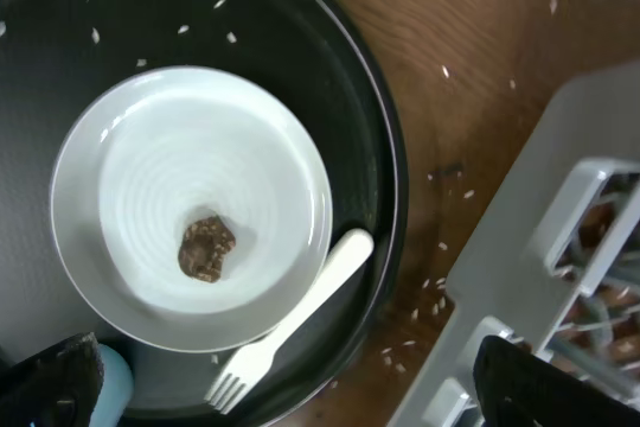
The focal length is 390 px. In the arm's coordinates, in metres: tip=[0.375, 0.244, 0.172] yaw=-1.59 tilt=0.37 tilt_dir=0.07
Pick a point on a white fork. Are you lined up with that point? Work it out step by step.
White fork: pixel (248, 365)
Going straight down, the gripper lands at: (293, 249)
Offset right in the image ~ -0.031 m
Offset up in the image ~ -0.085 m
Image right, in the arm's axes = (cos(yaw), sin(yaw)) = (cos(-1.59), sin(-1.59)) = (-0.019, -1.000)
Image up, in the arm's axes = (-sin(yaw), cos(yaw)) = (1.000, -0.019)
Move = offset right * image right + offset up * image up = -0.031 * (-0.019, -1.000) + (-0.085) * (1.000, -0.019) = (-0.084, 0.033) m
Target = tip + move = (0.375, 0.244) + (-0.084, 0.033) = (0.291, 0.277) m
Length of the move = sqrt((-0.084)**2 + 0.033**2) = 0.090 m
Lined up (within 0.02 m)? 0.090 >= 0.02, so no
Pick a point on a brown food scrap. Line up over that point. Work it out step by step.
Brown food scrap: pixel (209, 241)
Going straight down, the gripper lands at: (293, 249)
Offset right in the image ~ -0.055 m
Offset up in the image ~ 0.006 m
Image right, in the arm's axes = (cos(yaw), sin(yaw)) = (cos(-1.59), sin(-1.59)) = (-0.019, -1.000)
Image up, in the arm's axes = (-sin(yaw), cos(yaw)) = (1.000, -0.019)
Move = offset right * image right + offset up * image up = -0.055 * (-0.019, -1.000) + 0.006 * (1.000, -0.019) = (0.007, 0.055) m
Target = tip + move = (0.375, 0.244) + (0.007, 0.055) = (0.382, 0.299) m
Length of the move = sqrt(0.007**2 + 0.055**2) = 0.055 m
Lined up before moving (within 0.02 m)? 0.055 >= 0.02, so no
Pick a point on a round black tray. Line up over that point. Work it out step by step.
Round black tray: pixel (4, 88)
Going straight down, the gripper lands at: (293, 249)
Offset right in the image ~ -0.205 m
Offset up in the image ~ 0.110 m
Image right, in the arm's axes = (cos(yaw), sin(yaw)) = (cos(-1.59), sin(-1.59)) = (-0.019, -1.000)
Image up, in the arm's axes = (-sin(yaw), cos(yaw)) = (1.000, -0.019)
Move = offset right * image right + offset up * image up = -0.205 * (-0.019, -1.000) + 0.110 * (1.000, -0.019) = (0.114, 0.203) m
Target = tip + move = (0.375, 0.244) + (0.114, 0.203) = (0.489, 0.447) m
Length of the move = sqrt(0.114**2 + 0.203**2) = 0.233 m
Lined up before moving (within 0.02 m)? 0.233 >= 0.02, so no
